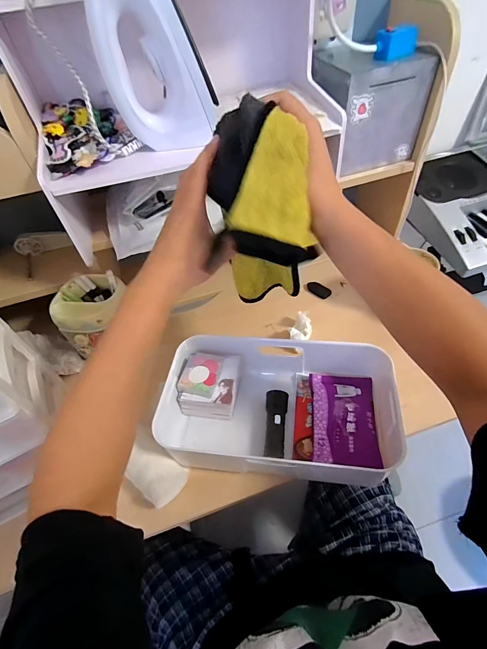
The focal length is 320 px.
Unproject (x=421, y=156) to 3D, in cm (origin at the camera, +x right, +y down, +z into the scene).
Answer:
(32.8, -30.5, 60.5)

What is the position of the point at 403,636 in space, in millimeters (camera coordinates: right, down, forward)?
(116, 226, 217)

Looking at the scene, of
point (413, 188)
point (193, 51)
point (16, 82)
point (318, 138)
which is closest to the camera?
point (318, 138)

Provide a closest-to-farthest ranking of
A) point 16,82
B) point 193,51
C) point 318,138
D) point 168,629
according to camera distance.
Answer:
point 318,138, point 193,51, point 16,82, point 168,629

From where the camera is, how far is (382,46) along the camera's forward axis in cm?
51.6

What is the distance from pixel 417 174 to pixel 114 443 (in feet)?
2.245

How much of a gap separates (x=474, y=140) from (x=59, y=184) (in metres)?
1.134

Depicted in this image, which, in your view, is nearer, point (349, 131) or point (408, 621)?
point (408, 621)

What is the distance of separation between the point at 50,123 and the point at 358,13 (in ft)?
1.741

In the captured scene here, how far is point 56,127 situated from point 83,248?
0.154 metres

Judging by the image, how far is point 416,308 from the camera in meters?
0.286

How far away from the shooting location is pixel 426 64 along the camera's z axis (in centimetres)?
51.9

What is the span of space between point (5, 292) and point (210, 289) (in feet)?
1.274

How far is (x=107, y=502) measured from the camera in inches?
11.25

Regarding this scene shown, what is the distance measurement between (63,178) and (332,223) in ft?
1.119

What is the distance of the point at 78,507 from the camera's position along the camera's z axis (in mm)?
258

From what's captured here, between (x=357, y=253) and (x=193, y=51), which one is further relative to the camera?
(x=193, y=51)

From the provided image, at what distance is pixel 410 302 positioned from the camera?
0.943 feet

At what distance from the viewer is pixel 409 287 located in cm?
28.5

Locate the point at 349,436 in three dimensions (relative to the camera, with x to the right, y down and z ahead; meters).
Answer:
(0.143, 0.151, 0.420)

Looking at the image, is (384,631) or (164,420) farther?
(164,420)

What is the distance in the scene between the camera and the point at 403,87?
529 millimetres

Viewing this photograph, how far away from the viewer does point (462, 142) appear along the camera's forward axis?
983 millimetres
